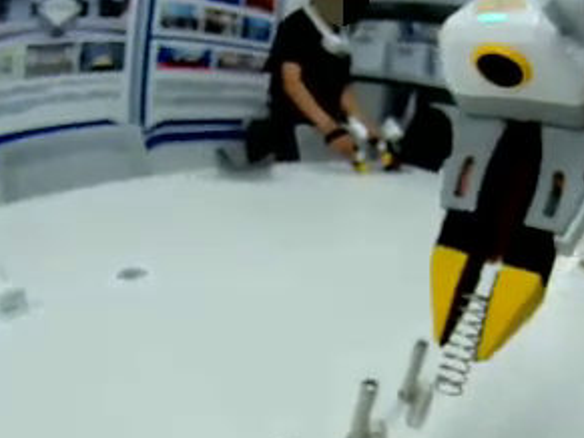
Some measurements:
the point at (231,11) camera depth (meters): 2.435
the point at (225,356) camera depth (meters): 0.377
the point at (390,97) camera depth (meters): 3.732
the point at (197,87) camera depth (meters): 2.454
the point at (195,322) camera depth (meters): 0.431
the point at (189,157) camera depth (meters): 2.576
